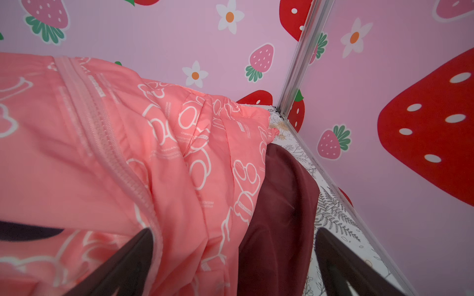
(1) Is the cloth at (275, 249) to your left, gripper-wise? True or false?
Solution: False
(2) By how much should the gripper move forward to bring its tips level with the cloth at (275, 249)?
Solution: 5.7 cm
